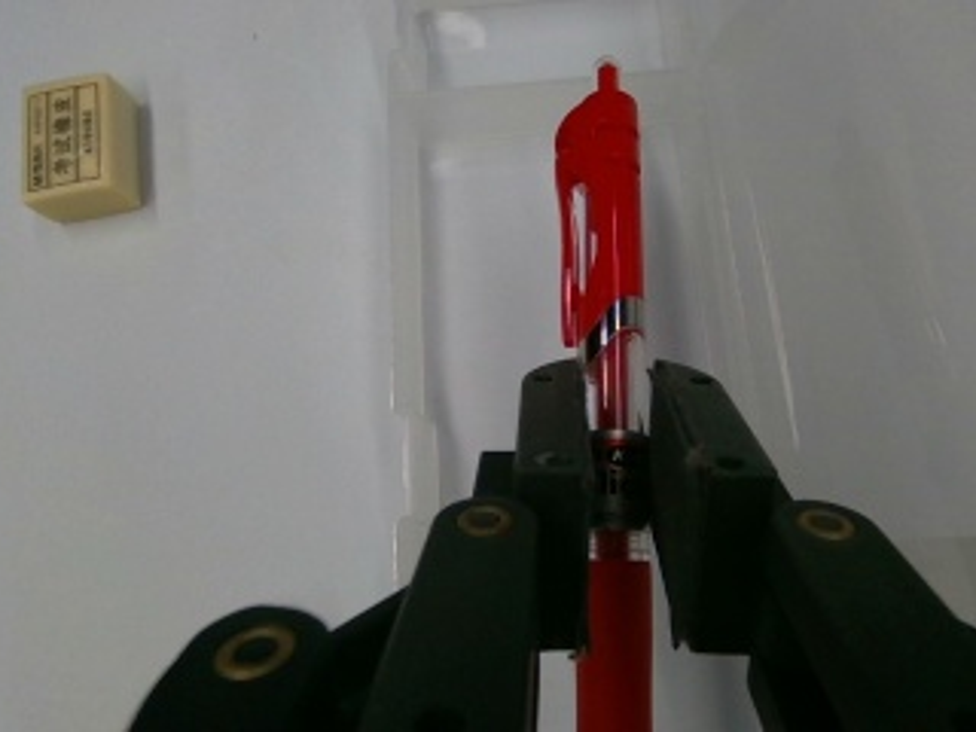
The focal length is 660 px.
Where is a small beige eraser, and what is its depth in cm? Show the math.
Pixel: (80, 111)
Endpoints: (80, 77), (80, 218)
Size in pixels = 218 - 77 = 141 px
True size ≈ 3.5 cm
Distance = focal length * true size / size in pixels = 660 * 3.5 / 141 = 16.4 cm
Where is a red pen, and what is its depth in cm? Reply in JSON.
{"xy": [596, 144], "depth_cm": 9.9}
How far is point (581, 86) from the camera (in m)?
0.17
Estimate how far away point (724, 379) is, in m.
0.15
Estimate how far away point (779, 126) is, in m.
0.17
